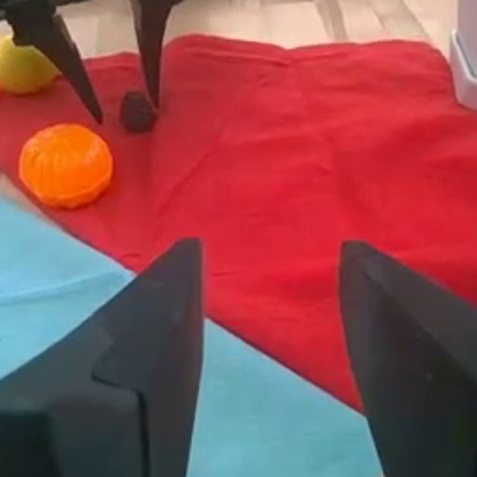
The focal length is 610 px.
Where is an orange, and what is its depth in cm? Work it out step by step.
Pixel: (64, 153)
Edges: (19, 166), (111, 166)
Size in pixels = 111 − 19 = 92 px
Real size ≈ 5.3 cm
Depth = focal length × real size ÷ size in pixels = 610 × 5.3 ÷ 92 = 35.1 cm
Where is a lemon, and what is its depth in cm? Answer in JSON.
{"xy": [14, 64], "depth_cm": 42.6}
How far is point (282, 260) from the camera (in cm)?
31.7
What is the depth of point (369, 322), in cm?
9.0
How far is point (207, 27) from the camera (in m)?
0.514
